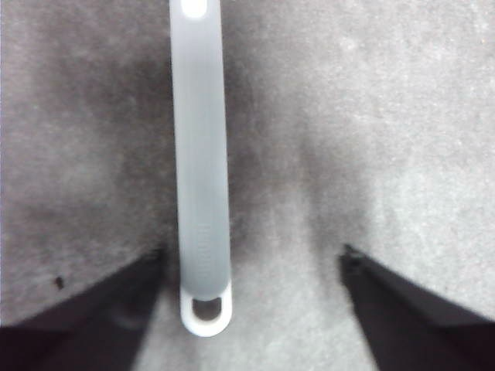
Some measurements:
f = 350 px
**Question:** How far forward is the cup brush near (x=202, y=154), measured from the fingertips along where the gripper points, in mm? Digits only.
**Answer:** 8

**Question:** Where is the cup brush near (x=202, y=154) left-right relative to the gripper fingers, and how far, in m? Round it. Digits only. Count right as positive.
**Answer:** -0.02

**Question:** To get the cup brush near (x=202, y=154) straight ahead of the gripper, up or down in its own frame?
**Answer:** up

